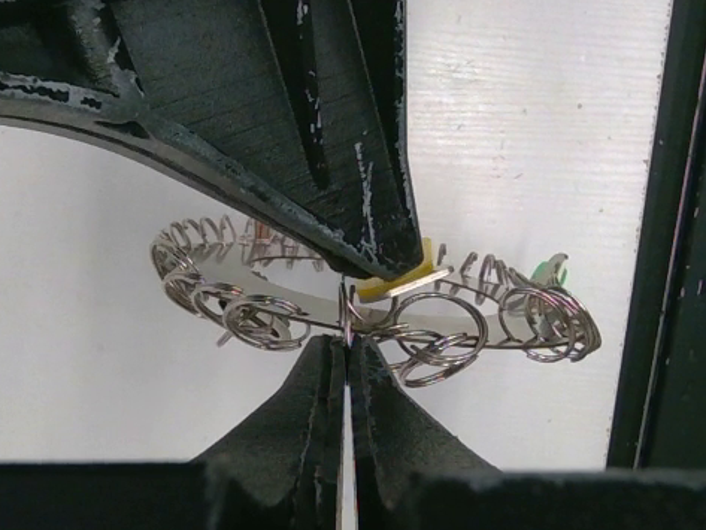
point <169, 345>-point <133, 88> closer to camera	Point <133, 88>
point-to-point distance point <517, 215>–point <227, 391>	7.9 in
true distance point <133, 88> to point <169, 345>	11.9 in
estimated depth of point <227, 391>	15.5 in
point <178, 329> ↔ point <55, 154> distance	5.0 in
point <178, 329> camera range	15.3 in
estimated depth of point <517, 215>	14.2 in
